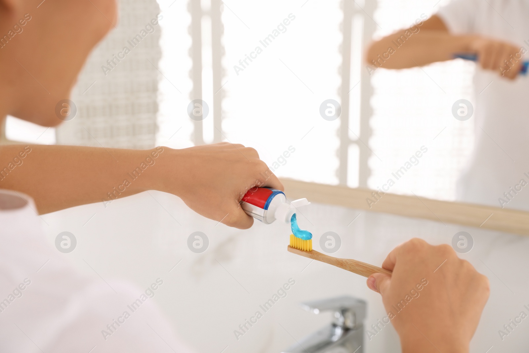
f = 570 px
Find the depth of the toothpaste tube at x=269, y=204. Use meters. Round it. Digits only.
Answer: 0.55
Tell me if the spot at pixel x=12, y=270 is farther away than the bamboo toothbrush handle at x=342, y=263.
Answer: nope
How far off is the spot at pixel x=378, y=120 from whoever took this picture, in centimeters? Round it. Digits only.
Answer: 72
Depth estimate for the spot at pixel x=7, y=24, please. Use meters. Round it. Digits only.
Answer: 0.55
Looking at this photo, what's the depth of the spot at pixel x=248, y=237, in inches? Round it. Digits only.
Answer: 31
